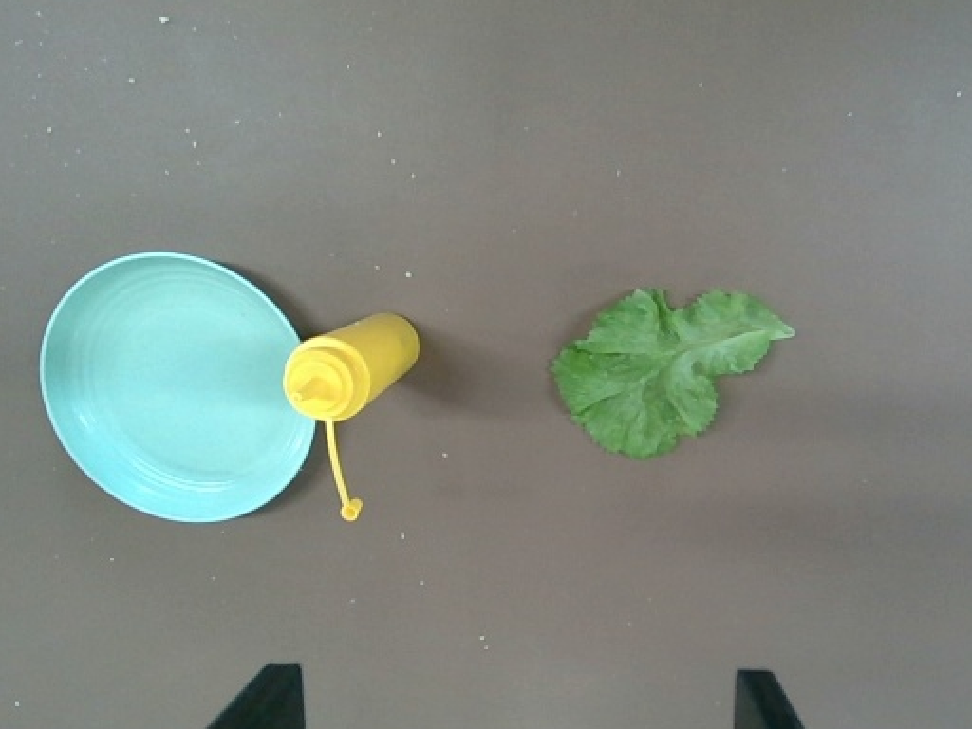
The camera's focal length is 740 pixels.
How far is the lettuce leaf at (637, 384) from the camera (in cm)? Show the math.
True size ≈ 14.1 cm
Edges: (590, 435), (724, 292)
Size in the image = √((724 − 590)² + (435 − 292)²) = 196 px
Distance from the camera = focal length × true size ÷ size in the image = 740 × 14.1 ÷ 196 = 53.2 cm
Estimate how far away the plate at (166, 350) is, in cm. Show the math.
True size ≈ 19.7 cm
Edges: (149, 253), (199, 520)
Size in the image = √((199 − 149)² + (520 − 253)²) = 272 px
Distance from the camera = focal length × true size ÷ size in the image = 740 × 19.7 ÷ 272 = 53.6 cm
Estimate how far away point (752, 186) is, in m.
0.505
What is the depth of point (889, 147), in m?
0.496
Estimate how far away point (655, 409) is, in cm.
54.0
